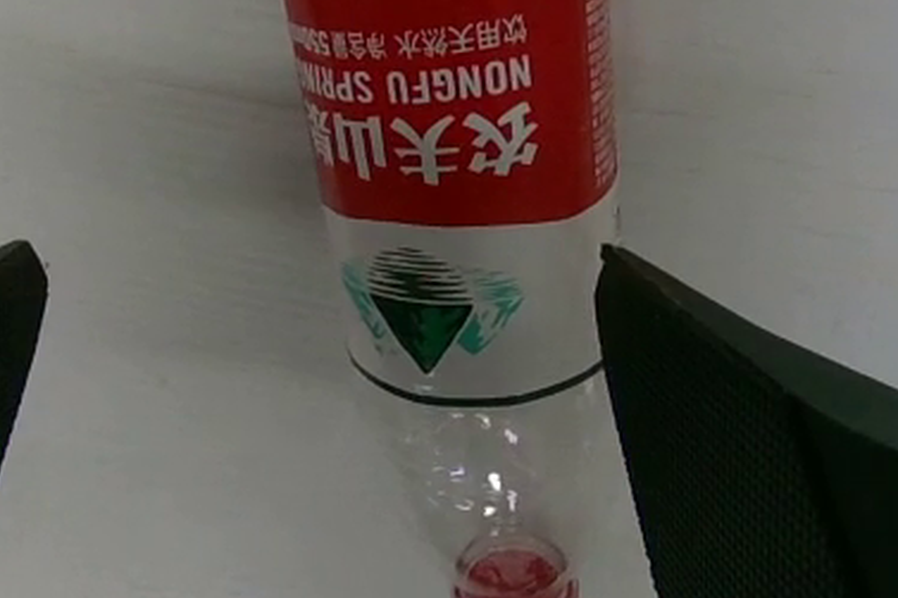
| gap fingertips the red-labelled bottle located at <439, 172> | 0.033 m |
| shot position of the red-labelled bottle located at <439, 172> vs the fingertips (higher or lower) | higher |
